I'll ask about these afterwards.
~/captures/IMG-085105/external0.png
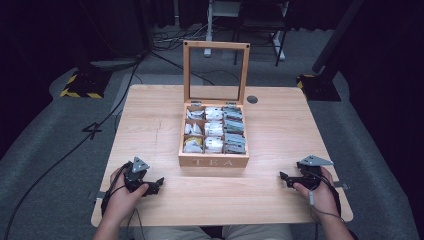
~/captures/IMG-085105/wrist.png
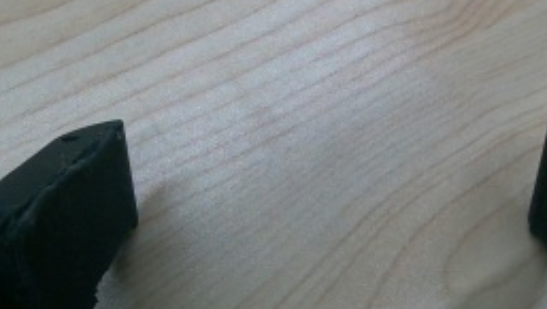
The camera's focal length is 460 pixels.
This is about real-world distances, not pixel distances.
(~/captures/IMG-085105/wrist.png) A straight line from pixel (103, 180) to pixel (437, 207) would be 7 centimetres long.
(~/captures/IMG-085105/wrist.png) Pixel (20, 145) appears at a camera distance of 11 centimetres.
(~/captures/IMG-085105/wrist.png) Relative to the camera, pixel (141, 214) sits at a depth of 10 centimetres.
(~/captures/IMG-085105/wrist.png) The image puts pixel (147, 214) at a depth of 10 centimetres.
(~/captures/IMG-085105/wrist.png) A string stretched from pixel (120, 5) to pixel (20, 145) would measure 4 centimetres.
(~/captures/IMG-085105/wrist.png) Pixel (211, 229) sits 10 centimetres from the camera.
